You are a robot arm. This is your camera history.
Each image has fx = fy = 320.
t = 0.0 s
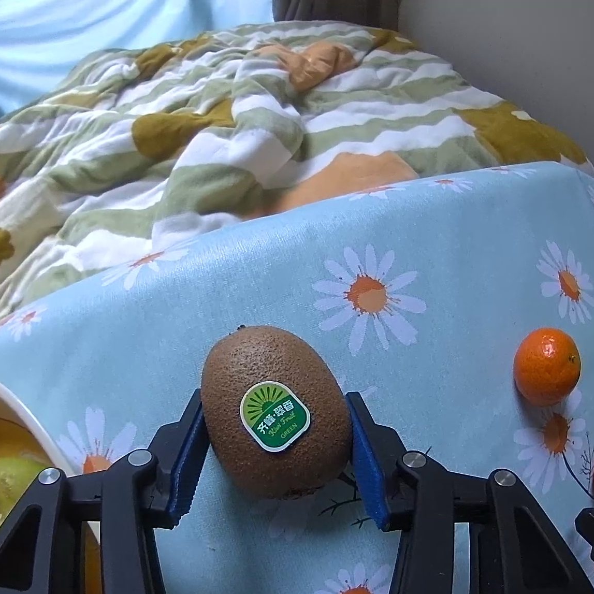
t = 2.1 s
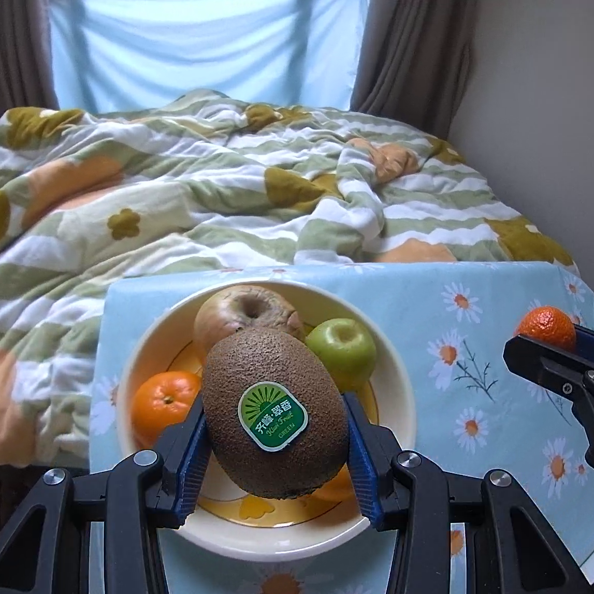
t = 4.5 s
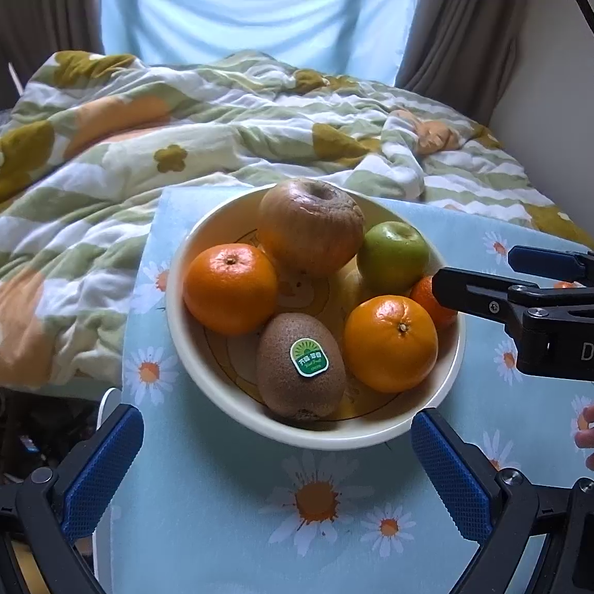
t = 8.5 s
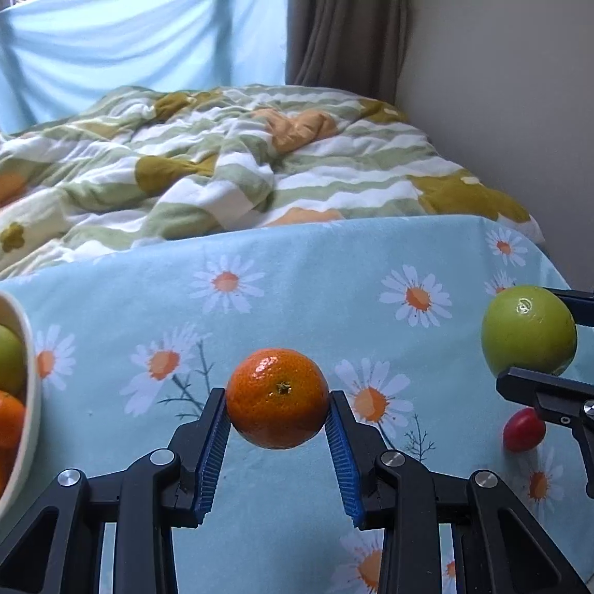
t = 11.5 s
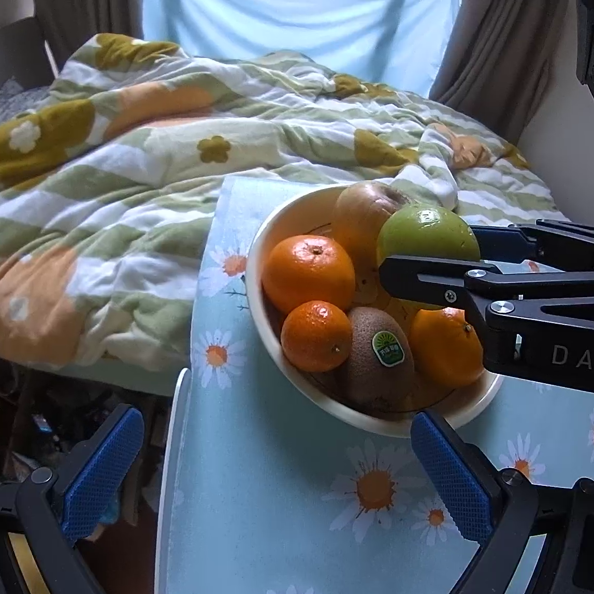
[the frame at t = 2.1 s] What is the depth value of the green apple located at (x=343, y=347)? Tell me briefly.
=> Somewhere near 200 millimeters.
